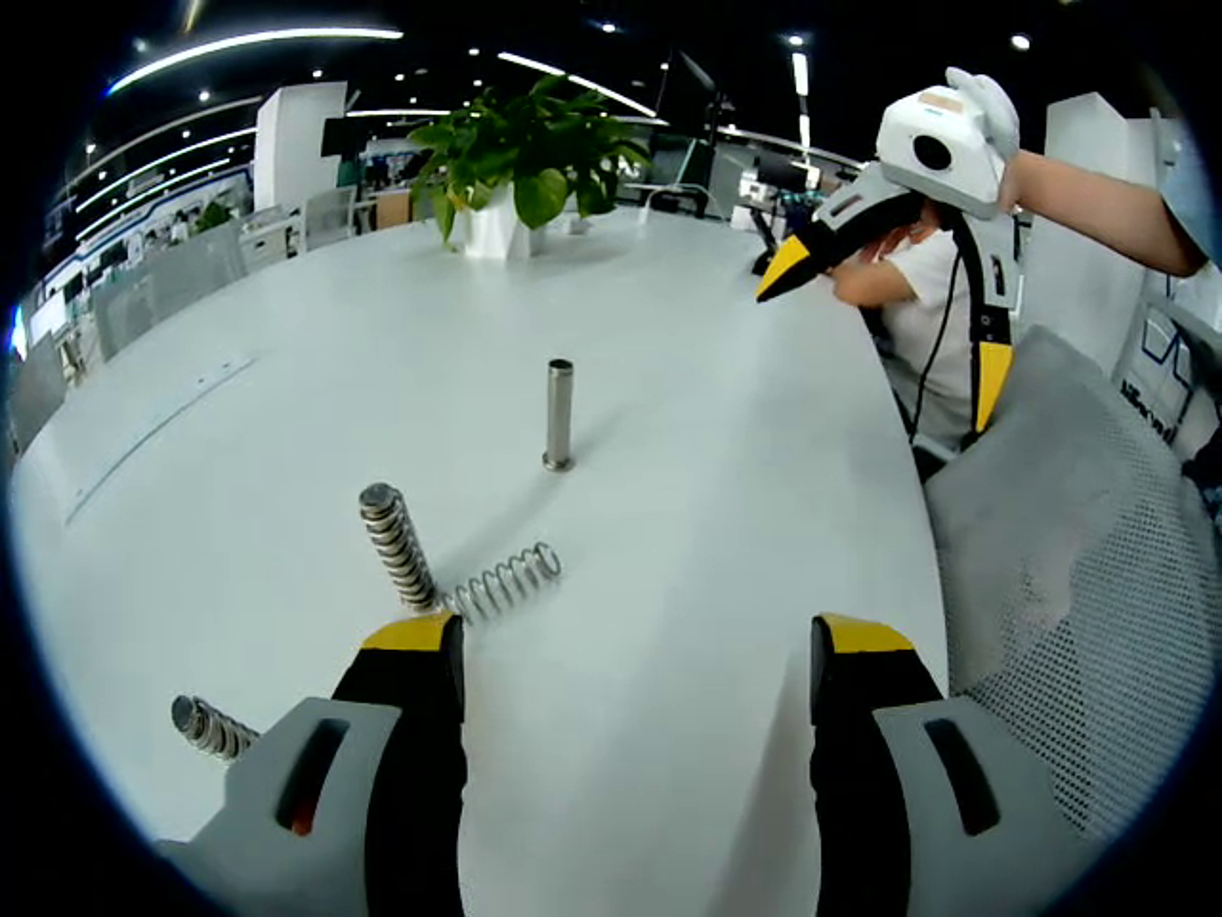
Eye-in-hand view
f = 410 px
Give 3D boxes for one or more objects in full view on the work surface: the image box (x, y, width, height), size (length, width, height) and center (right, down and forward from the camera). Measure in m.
1. metal spring: [359, 483, 78, 130]; [0.012, 0.012, 0.057]; [-0.072, 0.035, 0.124] m

